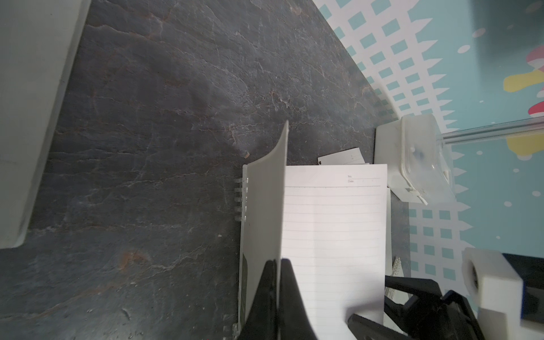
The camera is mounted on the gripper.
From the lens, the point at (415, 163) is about 440 millimeters away.
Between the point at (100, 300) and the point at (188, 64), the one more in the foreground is the point at (100, 300).
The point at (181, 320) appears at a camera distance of 169 millimeters.
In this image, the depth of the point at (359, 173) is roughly 182 millimeters.
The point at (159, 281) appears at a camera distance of 161 millimeters.
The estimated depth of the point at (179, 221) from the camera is 176 millimeters.
